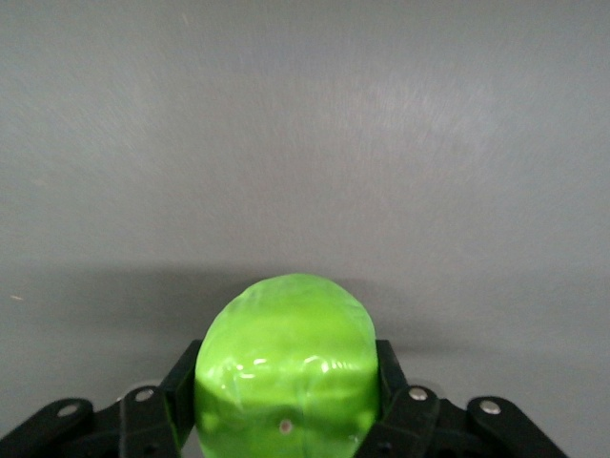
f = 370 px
How much distance separates the camera from the apple at 286,367? (in centimeters) Use a full sentence.
From where the picture was taken, the apple at 286,367 is about 11.9 centimeters away.

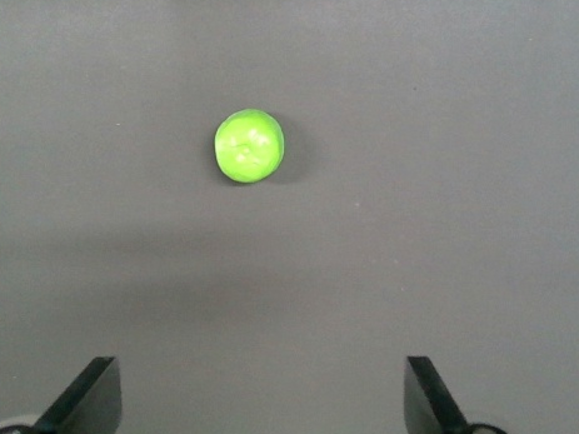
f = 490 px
How much distance separates the camera from the apple at 249,145? (in centimeters) Use a full sentence.
From where the picture was taken, the apple at 249,145 is about 49.2 centimeters away.

